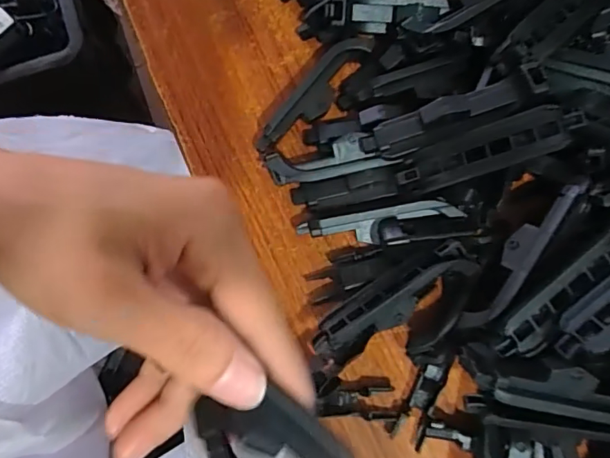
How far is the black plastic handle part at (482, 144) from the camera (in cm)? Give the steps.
Edge pixels: (395, 179), (563, 124)
Real size: about 7.2 cm
Size in pixels = sqrt((563 - 395)^2 + (179 - 124)^2) = 177 px
Focal length: about 500 px
Depth = focal length * real size / size in pixels = 500 * 7.2 / 177 = 20.3 cm
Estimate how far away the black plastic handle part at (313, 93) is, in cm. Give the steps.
Edge pixels: (365, 37), (259, 152)
Real size: about 7.5 cm
Size in pixels = sqrt((365 - 259)^2 + (152 - 37)^2) = 156 px
Depth = focal length * real size / size in pixels = 500 * 7.5 / 156 = 24.0 cm
